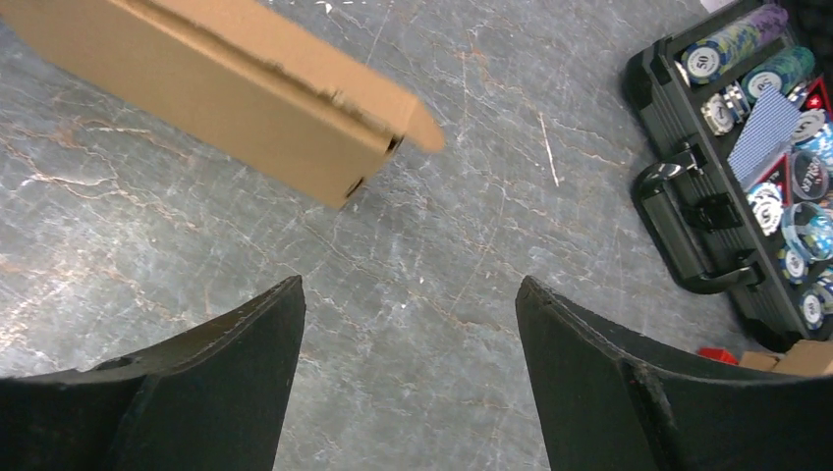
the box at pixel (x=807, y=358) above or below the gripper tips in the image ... below
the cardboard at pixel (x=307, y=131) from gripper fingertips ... 4.1 inches
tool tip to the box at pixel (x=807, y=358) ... 15.9 inches
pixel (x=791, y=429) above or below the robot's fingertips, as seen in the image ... below
